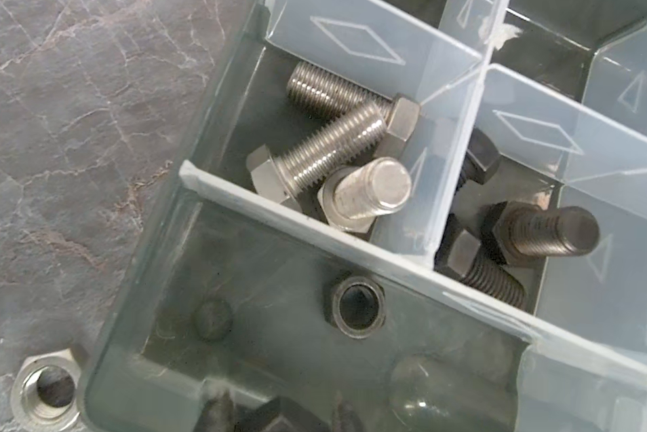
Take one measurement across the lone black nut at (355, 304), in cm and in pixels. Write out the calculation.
Physical span ≈ 2.1 cm
Endpoints: (333, 287), (382, 325)
Span in pixels = sqrt((382 - 333)^2 + (325 - 287)^2) = 62 px
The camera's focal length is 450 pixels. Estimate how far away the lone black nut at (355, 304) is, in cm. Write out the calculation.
Depth = focal length * physical span / span in pixels = 450 * 2.1 / 62 = 15.2 cm
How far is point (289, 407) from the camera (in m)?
0.095
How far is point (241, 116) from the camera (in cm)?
17.8
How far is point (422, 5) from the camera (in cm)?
20.0
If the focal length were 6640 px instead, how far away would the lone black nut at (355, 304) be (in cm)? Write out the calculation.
Depth = focal length * physical span / span in pixels = 6640 * 2.1 / 62 = 224.9 cm
